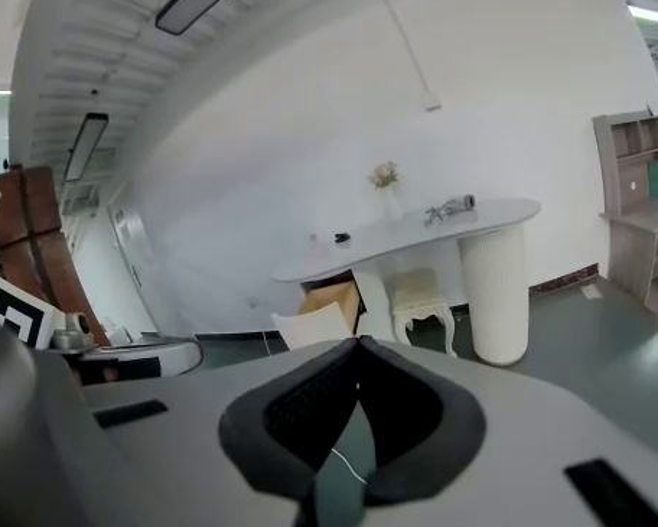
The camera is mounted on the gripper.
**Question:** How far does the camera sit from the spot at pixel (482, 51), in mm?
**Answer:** 661 millimeters.

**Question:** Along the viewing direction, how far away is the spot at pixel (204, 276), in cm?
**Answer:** 201.2 centimeters.

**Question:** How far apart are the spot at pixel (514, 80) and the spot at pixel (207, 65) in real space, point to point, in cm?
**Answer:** 215.9 centimeters.

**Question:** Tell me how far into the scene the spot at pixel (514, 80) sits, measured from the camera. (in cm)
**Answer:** 66.3 centimeters.

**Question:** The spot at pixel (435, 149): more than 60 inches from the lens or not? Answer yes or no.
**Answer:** No.

